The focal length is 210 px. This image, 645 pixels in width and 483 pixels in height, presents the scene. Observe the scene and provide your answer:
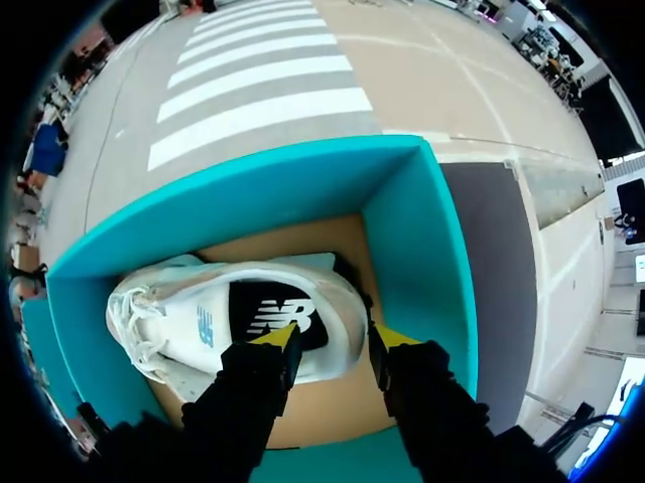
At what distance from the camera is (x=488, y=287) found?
244mm

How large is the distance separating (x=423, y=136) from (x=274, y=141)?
19.9 cm

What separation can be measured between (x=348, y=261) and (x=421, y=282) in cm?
10.1

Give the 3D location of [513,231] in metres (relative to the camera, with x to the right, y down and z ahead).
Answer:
(0.291, -0.026, 0.259)

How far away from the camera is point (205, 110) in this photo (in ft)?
0.696

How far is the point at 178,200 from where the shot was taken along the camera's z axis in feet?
0.266

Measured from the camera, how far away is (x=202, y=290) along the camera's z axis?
114mm

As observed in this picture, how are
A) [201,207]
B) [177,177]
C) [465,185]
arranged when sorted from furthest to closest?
[465,185]
[177,177]
[201,207]

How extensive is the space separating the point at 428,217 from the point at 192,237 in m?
0.176

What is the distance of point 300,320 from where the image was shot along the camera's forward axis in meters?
0.160

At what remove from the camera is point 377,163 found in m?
0.106

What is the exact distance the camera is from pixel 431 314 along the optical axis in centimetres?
11.8

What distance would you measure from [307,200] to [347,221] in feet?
0.261

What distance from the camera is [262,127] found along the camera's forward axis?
0.721 ft

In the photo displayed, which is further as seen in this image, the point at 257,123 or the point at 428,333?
the point at 257,123

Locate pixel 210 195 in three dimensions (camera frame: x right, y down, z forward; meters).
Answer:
(-0.063, -0.026, 0.090)

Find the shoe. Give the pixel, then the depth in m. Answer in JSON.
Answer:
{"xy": [190, 313], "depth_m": 0.111}

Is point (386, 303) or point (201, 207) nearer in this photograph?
point (201, 207)
